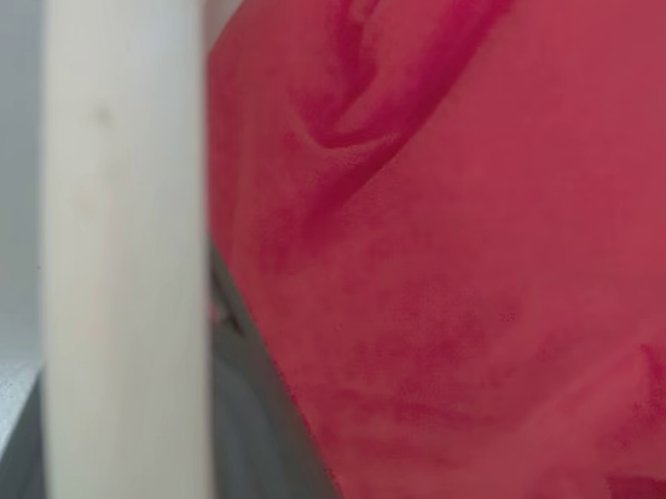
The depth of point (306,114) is fifteen centimetres.
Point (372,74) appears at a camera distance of fifteen centimetres.
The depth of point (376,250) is fifteen centimetres.
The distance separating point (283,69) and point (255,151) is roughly two centimetres.
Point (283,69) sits fifteen centimetres from the camera.
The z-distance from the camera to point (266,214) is fifteen centimetres.
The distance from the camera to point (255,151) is fifteen centimetres.
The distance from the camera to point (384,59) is fifteen centimetres.
